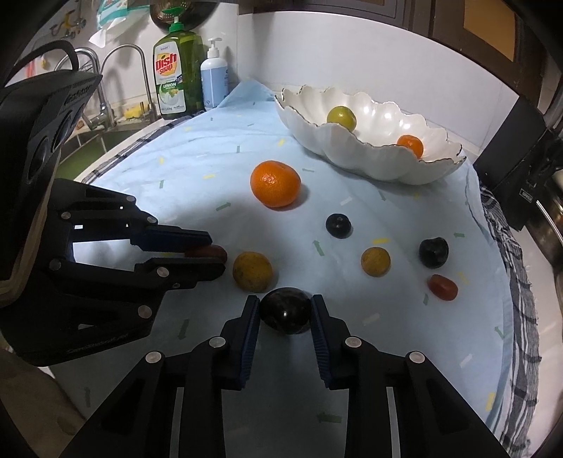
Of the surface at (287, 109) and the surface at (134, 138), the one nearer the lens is the surface at (287, 109).
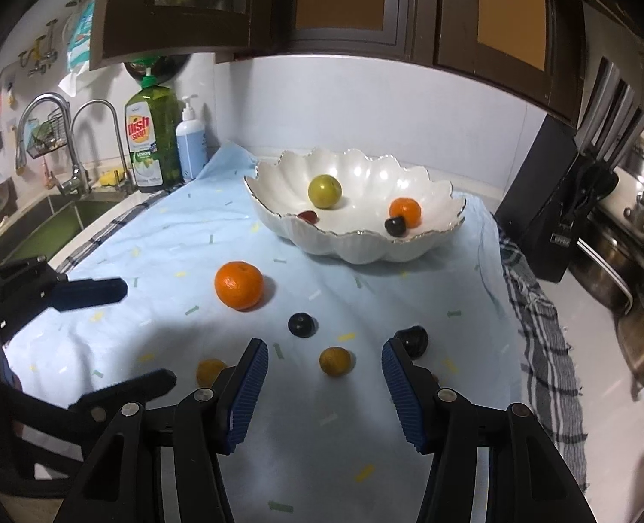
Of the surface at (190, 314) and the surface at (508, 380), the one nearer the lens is the surface at (508, 380).
